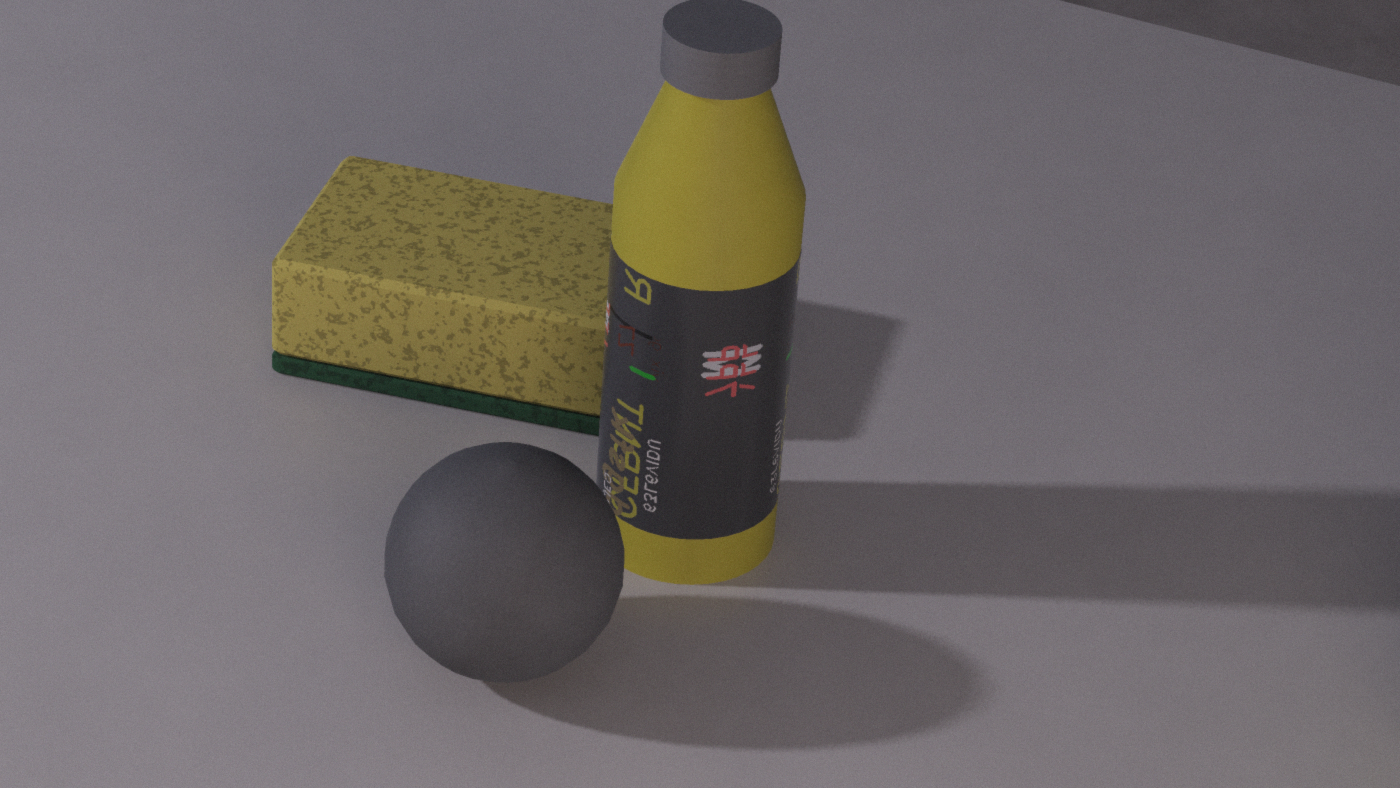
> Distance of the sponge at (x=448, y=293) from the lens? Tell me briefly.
Looks like 1.015m.
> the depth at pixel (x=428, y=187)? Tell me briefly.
Maybe 1.062m.
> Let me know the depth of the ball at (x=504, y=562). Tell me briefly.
It's roughly 0.893m from the lens.
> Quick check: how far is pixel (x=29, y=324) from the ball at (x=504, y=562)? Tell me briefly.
0.229m or so.
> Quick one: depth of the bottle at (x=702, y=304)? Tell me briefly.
Depth: 0.923m.
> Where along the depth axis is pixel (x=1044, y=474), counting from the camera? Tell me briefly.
I'd estimate 1.027m.
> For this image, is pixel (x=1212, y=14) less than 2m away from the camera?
No
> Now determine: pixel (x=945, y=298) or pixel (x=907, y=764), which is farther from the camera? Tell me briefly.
Pixel (x=945, y=298) is the more distant one.
